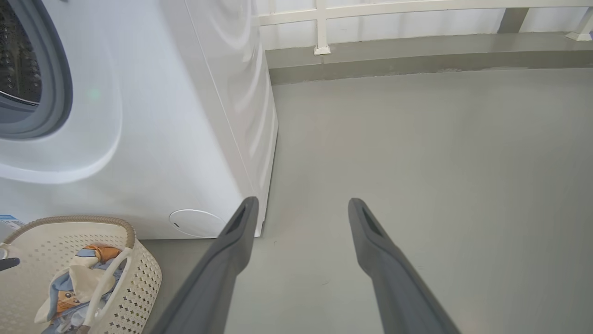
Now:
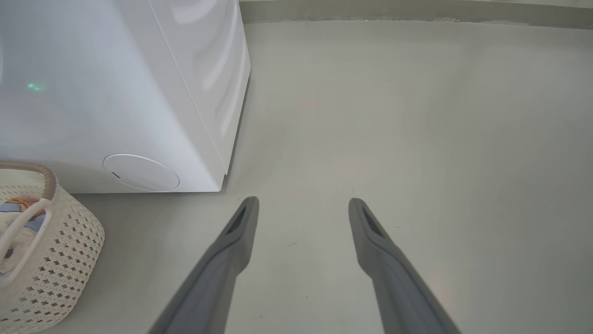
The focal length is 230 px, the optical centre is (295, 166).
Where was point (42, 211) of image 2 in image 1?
[125, 258]
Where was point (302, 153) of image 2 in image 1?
[327, 200]
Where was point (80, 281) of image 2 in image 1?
[144, 318]
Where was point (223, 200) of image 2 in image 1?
[262, 242]
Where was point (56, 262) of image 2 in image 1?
[130, 301]
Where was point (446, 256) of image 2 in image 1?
[466, 294]
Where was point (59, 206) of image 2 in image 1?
[136, 253]
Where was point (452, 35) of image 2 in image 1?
[456, 85]
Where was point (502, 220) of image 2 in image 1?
[517, 258]
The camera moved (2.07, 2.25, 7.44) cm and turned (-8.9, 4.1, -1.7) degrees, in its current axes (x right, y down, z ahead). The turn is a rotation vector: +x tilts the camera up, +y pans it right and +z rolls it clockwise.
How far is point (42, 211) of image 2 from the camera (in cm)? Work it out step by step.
Match in image 1: (125, 258)
Lens distortion: too large to triangulate
Depth: about 26.0 cm
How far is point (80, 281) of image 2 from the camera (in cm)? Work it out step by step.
Match in image 1: (144, 318)
Lens distortion: too large to triangulate
Depth: about 31.5 cm
